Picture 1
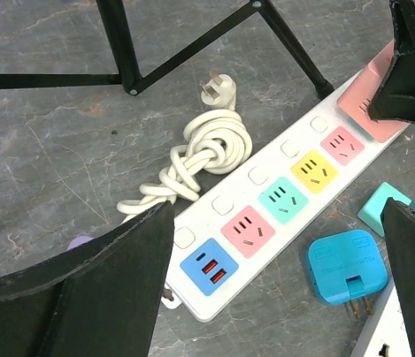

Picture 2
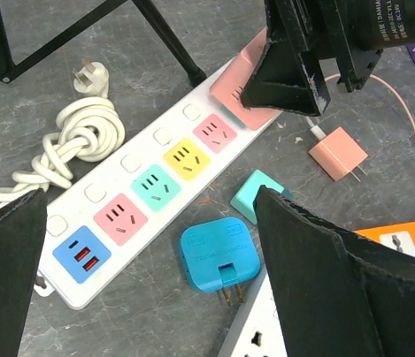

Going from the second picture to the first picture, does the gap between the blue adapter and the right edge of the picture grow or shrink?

shrink

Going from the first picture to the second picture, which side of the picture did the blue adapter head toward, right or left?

left

